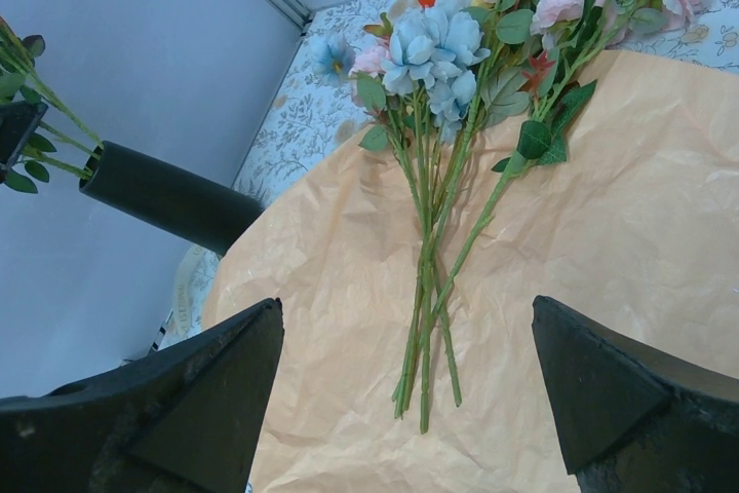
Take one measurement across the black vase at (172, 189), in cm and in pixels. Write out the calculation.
Real size: about 8.0 cm
Edge pixels: (157, 226), (182, 169)
Apparent size = sqrt((182 - 157)^2 + (226 - 169)^2) = 62 px
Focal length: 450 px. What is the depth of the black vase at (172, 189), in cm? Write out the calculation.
Depth = focal length * real size / apparent size = 450 * 8.0 / 62 = 58.1 cm
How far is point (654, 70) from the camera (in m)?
0.320
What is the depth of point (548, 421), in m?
0.316
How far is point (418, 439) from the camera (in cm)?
37.7
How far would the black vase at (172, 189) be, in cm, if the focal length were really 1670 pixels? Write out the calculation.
Depth = focal length * real size / apparent size = 1670 * 8.0 / 62 = 215.5 cm
